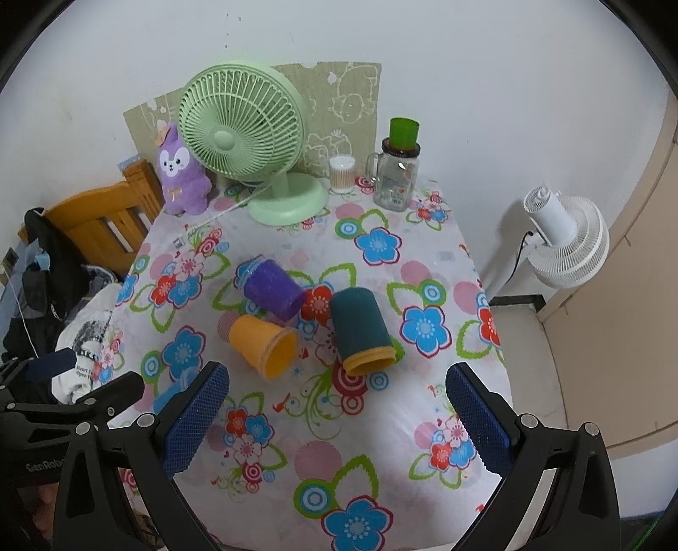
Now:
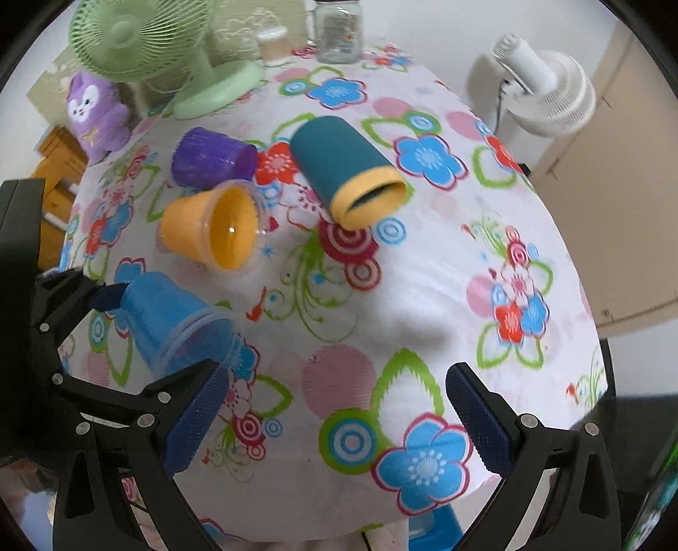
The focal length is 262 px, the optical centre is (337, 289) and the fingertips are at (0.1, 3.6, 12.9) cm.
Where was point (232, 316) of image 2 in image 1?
[263, 403]
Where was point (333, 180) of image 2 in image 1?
[349, 347]
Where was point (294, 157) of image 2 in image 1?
[331, 311]
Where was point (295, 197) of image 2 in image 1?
[324, 338]
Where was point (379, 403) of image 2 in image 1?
[338, 481]
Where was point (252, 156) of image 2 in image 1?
[303, 298]
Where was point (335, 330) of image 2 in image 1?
[325, 433]
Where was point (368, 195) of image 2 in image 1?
[368, 363]
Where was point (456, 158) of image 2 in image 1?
[446, 330]
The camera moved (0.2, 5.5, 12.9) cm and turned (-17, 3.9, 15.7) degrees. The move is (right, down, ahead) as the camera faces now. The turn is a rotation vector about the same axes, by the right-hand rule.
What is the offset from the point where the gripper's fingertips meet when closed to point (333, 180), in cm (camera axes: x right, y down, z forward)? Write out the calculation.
In image 1: (349, 347)
Lens distortion: too large to triangulate
Depth ≈ 18.5 cm
Right of the camera ≈ -0.3 cm
Down from the camera ≈ -8.3 cm
Offset = (right, down, depth) - fingertips = (-0.3, -8.3, 18.5) - (0.1, 3.6, 12.9) = (-0.4, -11.9, 5.6) cm
Between the fingers? no
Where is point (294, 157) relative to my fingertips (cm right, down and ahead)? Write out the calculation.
In image 1: (331, 311)
Lens distortion: too large to triangulate
Depth ≈ 22.3 cm
Right of the camera ≈ -4.1 cm
Down from the camera ≈ -12.6 cm
Offset = (right, down, depth) - fingertips = (-4.1, -12.6, 22.3) - (0.1, 3.6, 12.9) = (-4.2, -16.2, 9.4) cm
Between the fingers? no
